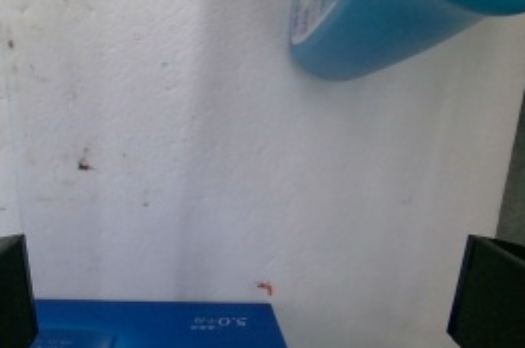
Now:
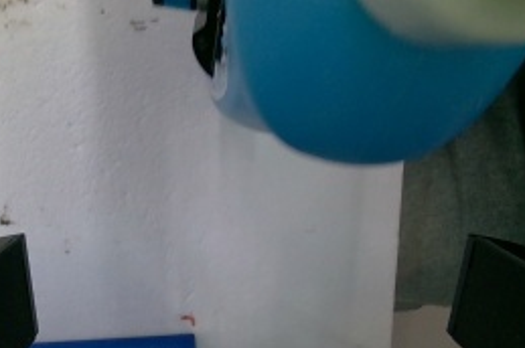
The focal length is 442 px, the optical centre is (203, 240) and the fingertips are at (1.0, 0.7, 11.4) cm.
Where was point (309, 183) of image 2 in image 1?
[408, 146]
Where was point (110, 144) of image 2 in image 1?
[205, 90]
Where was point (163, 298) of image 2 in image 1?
[241, 262]
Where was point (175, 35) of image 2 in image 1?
out of view
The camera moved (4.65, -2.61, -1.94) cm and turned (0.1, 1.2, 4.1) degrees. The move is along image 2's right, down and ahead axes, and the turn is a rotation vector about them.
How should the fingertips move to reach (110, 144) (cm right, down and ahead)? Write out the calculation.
Same point in image 1: (205, 90)
Lens distortion: small
Without the rotation = (205, 90) rotated by (-0.1, -1.2, -4.1) degrees = (185, 91)
Parallax in x = 185 - 110 = 75 px
Pixels from centre = 185 - 203 = -18 px
Depth = (focal length * move right - pixels from centre * move ahead) / parallax = (442 * 4.65 - (-18) * (-1.94)) / 75 = (2055.3 - 34.92) / 75 = 2020.38 / 75 = 26.9 cm
Right of the camera = (x - centre x) * depth / focal length = (110 - 203) * 26.9 / 442 = -5.7 cm
Down from the camera = (y - centre y) * depth / focal length = (144 - 240) * 26.9 / 442 = -5.8 cm
Offset = (right, down, depth) - fingertips = (-5.7, -5.8, 26.9) - (1.0, 0.7, 11.4) = (-6.7, -6.5, 15.5) cm
Would closing now pinch that exact spot? no
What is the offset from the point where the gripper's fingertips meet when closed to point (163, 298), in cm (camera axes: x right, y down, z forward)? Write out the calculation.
Same point in image 1: (241, 262)
Lens distortion: small
Without the rotation = (241, 262) rotated by (-0.1, -1.2, -4.1) degrees = (233, 260)
Parallax in x = 233 - 163 = 70 px
Pixels from centre = 233 - 203 = 30 px
Depth = (focal length * move right - pixels from centre * move ahead) / parallax = (442 * 4.65 - 30 * (-1.94)) / 70 = (2055.3 - (-58.2)) / 70 = 2113.5 / 70 = 30.2 cm
Right of the camera = (x - centre x) * depth / focal length = (163 - 203) * 30.2 / 442 = -2.7 cm
Down from the camera = (y - centre y) * depth / focal length = (298 - 240) * 30.2 / 442 = 4.0 cm
Offset = (right, down, depth) - fingertips = (-2.7, 4.0, 30.2) - (1.0, 0.7, 11.4) = (-3.7, 3.3, 18.8) cm
Would closing now pinch that exact spot? no
